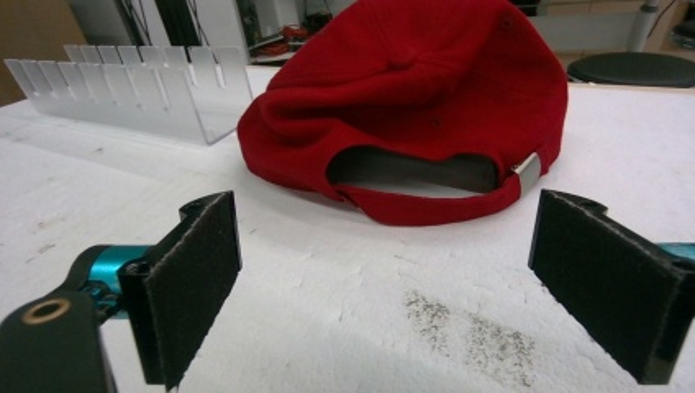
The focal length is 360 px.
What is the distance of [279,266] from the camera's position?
0.18 meters

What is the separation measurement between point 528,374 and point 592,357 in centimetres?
2.4

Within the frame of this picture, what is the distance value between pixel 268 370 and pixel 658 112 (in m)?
0.32

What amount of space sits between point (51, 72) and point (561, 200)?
0.47 meters

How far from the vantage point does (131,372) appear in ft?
0.46

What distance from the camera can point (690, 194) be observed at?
188 millimetres

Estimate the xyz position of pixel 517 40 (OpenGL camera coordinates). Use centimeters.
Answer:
(10.0, 9.2, -20.8)

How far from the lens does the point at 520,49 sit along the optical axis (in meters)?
0.21

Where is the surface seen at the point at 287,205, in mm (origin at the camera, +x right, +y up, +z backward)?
(-37, -6, -222)

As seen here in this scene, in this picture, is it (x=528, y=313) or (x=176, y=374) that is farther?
(x=528, y=313)

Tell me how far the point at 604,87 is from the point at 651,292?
0.33m

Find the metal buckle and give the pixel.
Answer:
(526, 172)

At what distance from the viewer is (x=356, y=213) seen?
20.7 centimetres

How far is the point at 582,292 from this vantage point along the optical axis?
0.08m

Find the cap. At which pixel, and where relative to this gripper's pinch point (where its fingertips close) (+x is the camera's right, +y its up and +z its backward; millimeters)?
(425,90), offset (34, 65, -84)

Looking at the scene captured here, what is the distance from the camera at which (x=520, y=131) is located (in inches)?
7.83

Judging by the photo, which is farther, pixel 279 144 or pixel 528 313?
pixel 279 144

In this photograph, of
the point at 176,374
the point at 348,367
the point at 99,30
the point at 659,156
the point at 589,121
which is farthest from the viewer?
the point at 99,30

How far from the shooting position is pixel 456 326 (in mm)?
141
